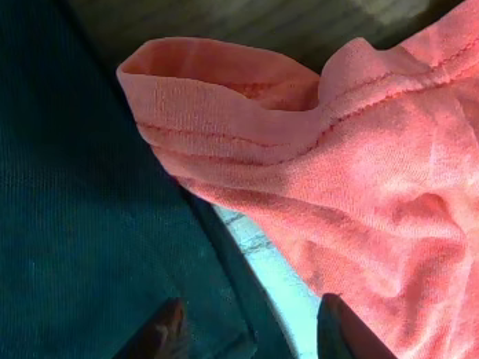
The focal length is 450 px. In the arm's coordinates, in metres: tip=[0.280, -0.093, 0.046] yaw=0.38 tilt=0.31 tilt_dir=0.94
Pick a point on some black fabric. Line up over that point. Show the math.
Black fabric: at (13, 234)
Where the gripper would land: (208, 238)
Offset right in the image ≈ -0.056 m
Offset up in the image ≈ 0.007 m
Image right, in the arm's axes = (cos(yaw), sin(yaw)) = (cos(0.38), sin(0.38)) = (0.929, 0.371)
Image up, in the arm's axes = (-sin(yaw), cos(yaw)) = (-0.371, 0.929)
Move = offset right * image right + offset up * image up = -0.056 * (0.929, 0.371) + 0.007 * (-0.371, 0.929) = (-0.055, -0.014) m
New position = tip + move = (0.280, -0.093) + (-0.055, -0.014) = (0.225, -0.107) m
Length of the move = sqrt((-0.055)^2 + (-0.014)^2) = 0.057 m
Lined up before the move (within 0.02 m)? 0.057 >= 0.02, so no
